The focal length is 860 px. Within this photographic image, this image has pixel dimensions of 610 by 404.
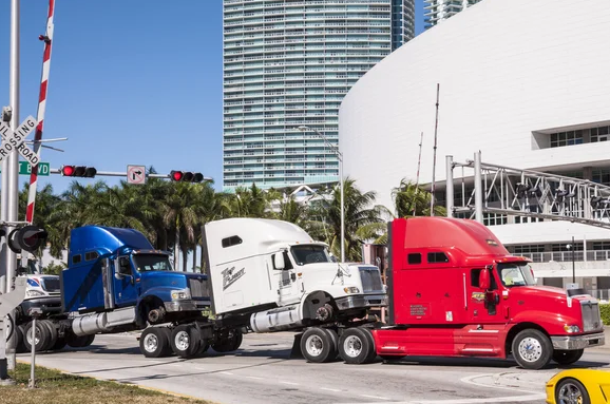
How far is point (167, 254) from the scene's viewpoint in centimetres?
2803

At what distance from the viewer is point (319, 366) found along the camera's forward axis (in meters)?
22.9

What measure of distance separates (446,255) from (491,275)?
1.28m

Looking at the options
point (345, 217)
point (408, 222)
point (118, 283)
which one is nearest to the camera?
point (408, 222)

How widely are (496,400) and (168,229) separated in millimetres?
61974

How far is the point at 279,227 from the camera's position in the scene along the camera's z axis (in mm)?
25439

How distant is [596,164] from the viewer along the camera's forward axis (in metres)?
76.8

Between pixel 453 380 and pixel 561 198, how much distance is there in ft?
89.9

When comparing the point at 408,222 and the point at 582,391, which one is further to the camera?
the point at 408,222

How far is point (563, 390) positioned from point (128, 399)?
7.49 m

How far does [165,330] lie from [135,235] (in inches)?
144

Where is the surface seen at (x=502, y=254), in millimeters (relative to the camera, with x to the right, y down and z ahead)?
(5144, 1372, 22393)

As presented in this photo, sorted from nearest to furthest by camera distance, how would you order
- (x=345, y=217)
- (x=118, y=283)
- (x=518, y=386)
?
(x=518, y=386), (x=118, y=283), (x=345, y=217)

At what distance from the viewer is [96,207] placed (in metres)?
69.6

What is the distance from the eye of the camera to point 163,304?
2625cm

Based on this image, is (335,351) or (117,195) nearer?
(335,351)

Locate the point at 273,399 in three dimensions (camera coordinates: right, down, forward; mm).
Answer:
(-593, 3761, 16429)

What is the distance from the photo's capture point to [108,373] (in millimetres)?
21589

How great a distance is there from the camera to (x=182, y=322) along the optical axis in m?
27.1

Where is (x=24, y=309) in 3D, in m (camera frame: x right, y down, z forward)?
(-9.78, 3.76, 30.15)

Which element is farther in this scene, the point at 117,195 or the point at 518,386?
the point at 117,195

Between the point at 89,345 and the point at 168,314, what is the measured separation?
25.2 ft

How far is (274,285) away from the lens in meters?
24.9
